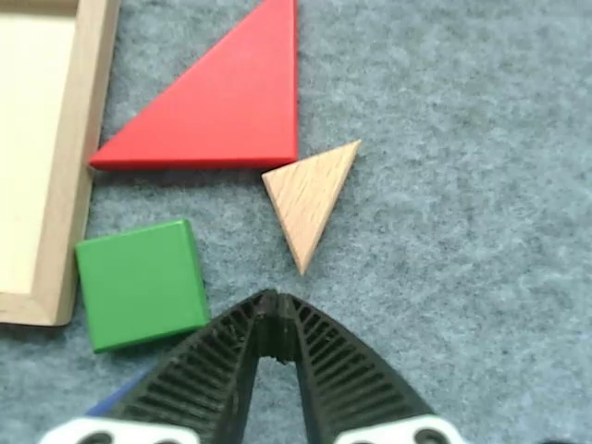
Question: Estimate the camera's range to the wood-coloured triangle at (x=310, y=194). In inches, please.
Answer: Somewhere near 5.2 in.

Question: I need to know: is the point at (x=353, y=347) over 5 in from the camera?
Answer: no

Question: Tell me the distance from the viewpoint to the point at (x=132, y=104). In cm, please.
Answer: I'd say 14.7 cm.

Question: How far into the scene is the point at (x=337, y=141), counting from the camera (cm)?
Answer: It's 14.5 cm away.

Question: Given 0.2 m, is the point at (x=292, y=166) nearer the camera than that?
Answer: yes

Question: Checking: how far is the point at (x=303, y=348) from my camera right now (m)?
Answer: Around 0.099 m.

